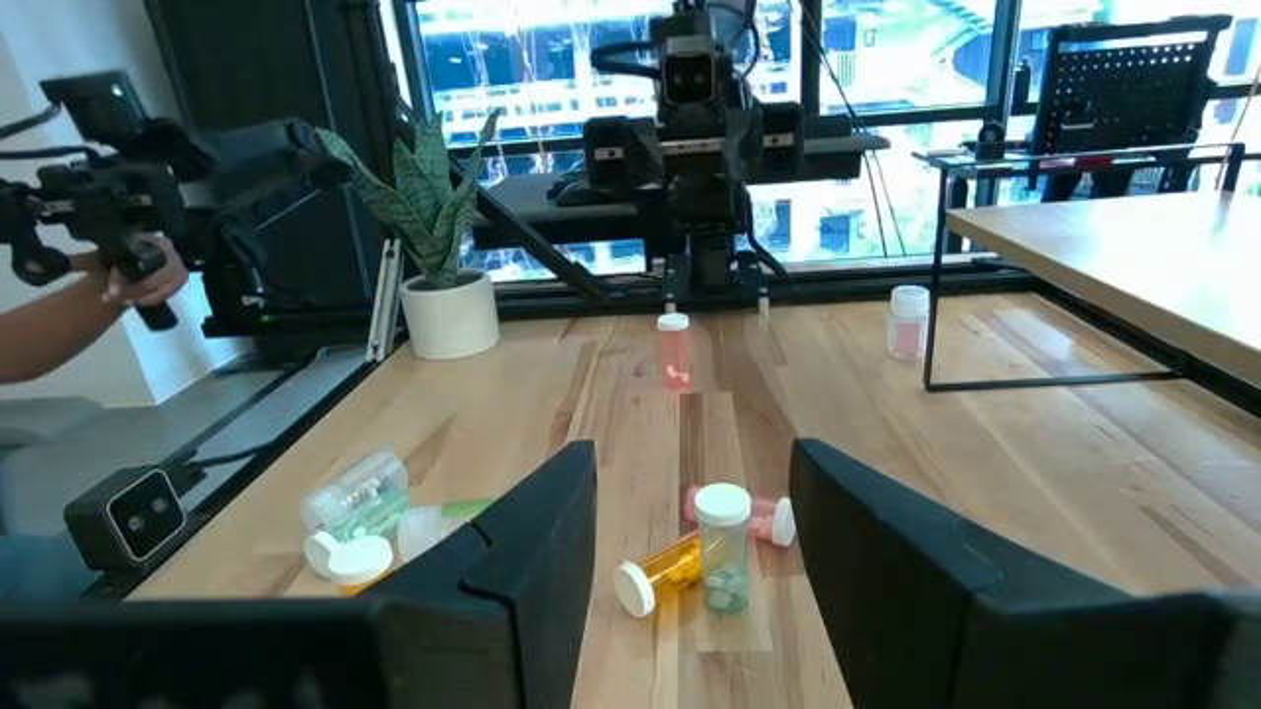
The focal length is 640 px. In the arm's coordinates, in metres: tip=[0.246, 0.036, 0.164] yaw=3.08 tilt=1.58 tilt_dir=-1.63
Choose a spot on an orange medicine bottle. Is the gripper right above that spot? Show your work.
Orange medicine bottle: pixel (663, 574)
Spot straight below the gripper: below the image
Offset right in the image ≈ -0.012 m
Offset up in the image ≈ 0.172 m
Image right, in the arm's axes = (cos(yaw), sin(yaw)) = (cos(3.08), sin(3.08)) = (-0.998, 0.062)
Image up, in the arm's axes = (-sin(yaw), cos(yaw)) = (-0.062, -0.998)
Move = offset right * image right + offset up * image up = -0.012 * (-0.998, 0.062) + 0.172 * (-0.062, -0.998) = (0.001, -0.172) m
Target = tip + move = (0.246, 0.036) + (0.001, -0.172) = (0.247, -0.136) m
Distance to move = sqrt(0.001^2 + (-0.172)^2) = 0.172 m
Lined up (within 0.02 m)? 0.172 >= 0.02, so no
